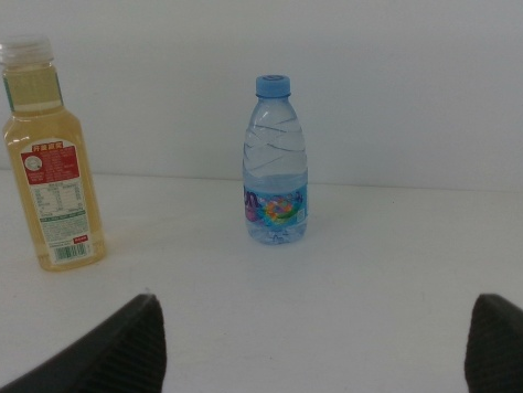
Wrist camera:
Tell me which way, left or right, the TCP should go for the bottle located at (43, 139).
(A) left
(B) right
(A) left
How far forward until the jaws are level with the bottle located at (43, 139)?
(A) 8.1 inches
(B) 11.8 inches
(B) 11.8 inches
